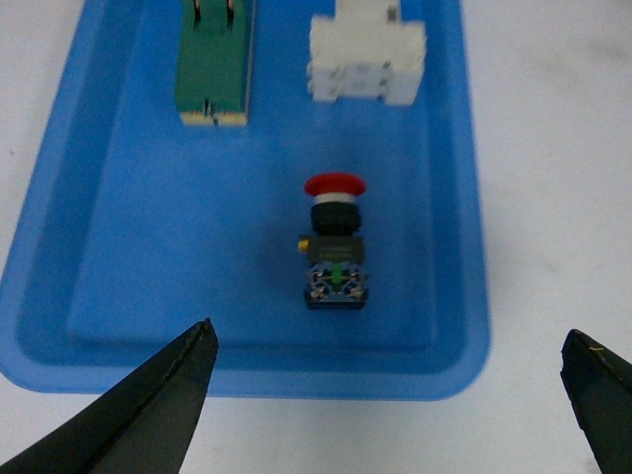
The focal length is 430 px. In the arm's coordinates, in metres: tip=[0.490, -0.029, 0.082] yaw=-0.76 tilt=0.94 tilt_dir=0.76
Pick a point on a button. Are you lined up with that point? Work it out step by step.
Button: at (335, 245)
Spot straight below the gripper: (338, 377)
Gap right in the picture ≈ -0.002 m
Gap up in the picture ≈ 0.069 m
Picture right, in the arm's axes = (cos(yaw), sin(yaw)) = (cos(-0.76), sin(-0.76)) = (0.725, -0.689)
Picture up, in the arm's axes = (-sin(yaw), cos(yaw)) = (0.689, 0.725)
Move = gap right × picture right + gap up × picture up = -0.002 × (0.725, -0.689) + 0.069 × (0.689, 0.725) = (0.046, 0.051) m
Target = tip + move = (0.490, -0.029) + (0.046, 0.051) = (0.536, 0.022) m
Distance to move = √(0.046² + 0.051²) = 0.069 m
Lined up (within 0.02 m)? 0.069 ≥ 0.02, so no
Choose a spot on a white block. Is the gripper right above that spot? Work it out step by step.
White block: at (365, 61)
Spot straight below the gripper: (338, 377)
Gap right in the picture ≈ 0.013 m
Gap up in the picture ≈ 0.195 m
Picture right, in the arm's axes = (cos(yaw), sin(yaw)) = (cos(-0.76), sin(-0.76)) = (0.725, -0.689)
Picture up, in the arm's axes = (-sin(yaw), cos(yaw)) = (0.689, 0.725)
Move = gap right × picture right + gap up × picture up = 0.013 × (0.725, -0.689) + 0.195 × (0.689, 0.725) = (0.144, 0.132) m
Target = tip + move = (0.490, -0.029) + (0.144, 0.132) = (0.634, 0.103) m
Distance to move = √(0.144² + 0.132²) = 0.195 m
Lined up (within 0.02 m)? 0.195 ≥ 0.02, so no
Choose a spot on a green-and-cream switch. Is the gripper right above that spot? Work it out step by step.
Green-and-cream switch: at (216, 58)
Spot straight below the gripper: (338, 377)
Gap right in the picture ≈ -0.084 m
Gap up in the picture ≈ 0.196 m
Picture right, in the arm's axes = (cos(yaw), sin(yaw)) = (cos(-0.76), sin(-0.76)) = (0.725, -0.689)
Picture up, in the arm's axes = (-sin(yaw), cos(yaw)) = (0.689, 0.725)
Move = gap right × picture right + gap up × picture up = -0.084 × (0.725, -0.689) + 0.196 × (0.689, 0.725) = (0.074, 0.200) m
Target = tip + move = (0.490, -0.029) + (0.074, 0.200) = (0.564, 0.171) m
Distance to move = √(0.074² + 0.200²) = 0.213 m
Lined up (within 0.02 m)? 0.213 ≥ 0.02, so no
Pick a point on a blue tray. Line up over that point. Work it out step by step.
Blue tray: at (130, 241)
Spot straight below the gripper: (338, 377)
Gap right in the picture ≈ -0.130 m
Gap up in the picture ≈ 0.081 m
Picture right, in the arm's axes = (cos(yaw), sin(yaw)) = (cos(-0.76), sin(-0.76)) = (0.725, -0.689)
Picture up, in the arm's axes = (-sin(yaw), cos(yaw)) = (0.689, 0.725)
Move = gap right × picture right + gap up × picture up = -0.130 × (0.725, -0.689) + 0.081 × (0.689, 0.725) = (-0.038, 0.148) m
Target = tip + move = (0.490, -0.029) + (-0.038, 0.148) = (0.452, 0.119) m
Distance to move = √((-0.038)² + 0.148²) = 0.153 m
Lined up to begin with (within 0.02 m)? 0.153 ≥ 0.02, so no
